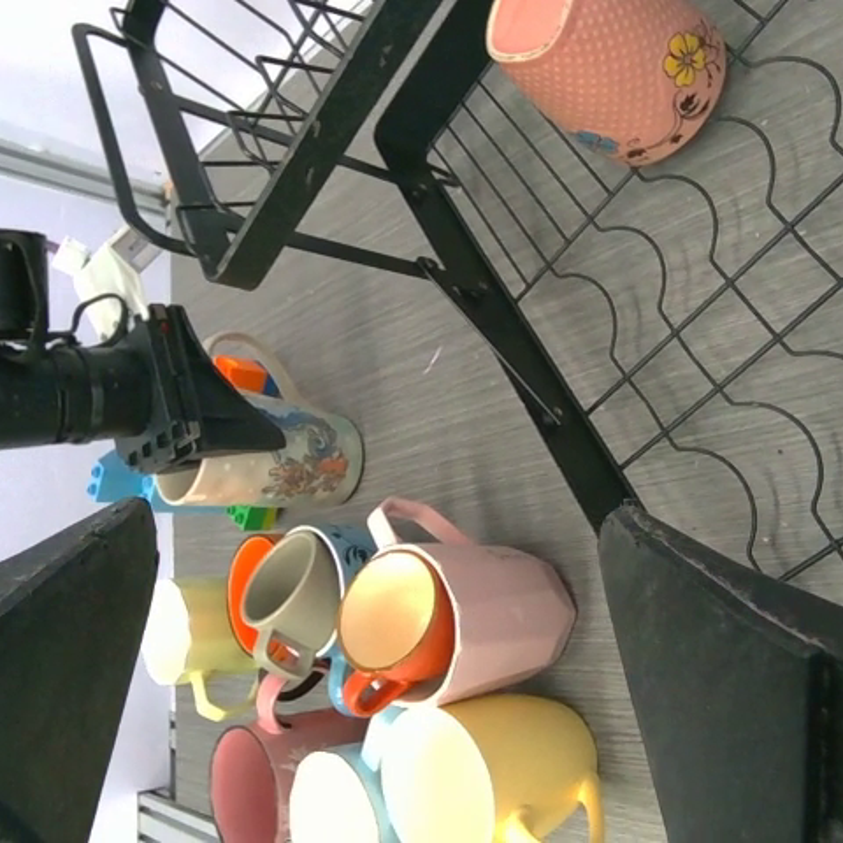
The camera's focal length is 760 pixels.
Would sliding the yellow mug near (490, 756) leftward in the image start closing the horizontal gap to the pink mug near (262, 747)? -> Yes
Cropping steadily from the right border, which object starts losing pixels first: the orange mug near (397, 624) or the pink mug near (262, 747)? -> The orange mug
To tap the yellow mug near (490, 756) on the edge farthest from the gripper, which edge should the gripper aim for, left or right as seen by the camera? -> Right
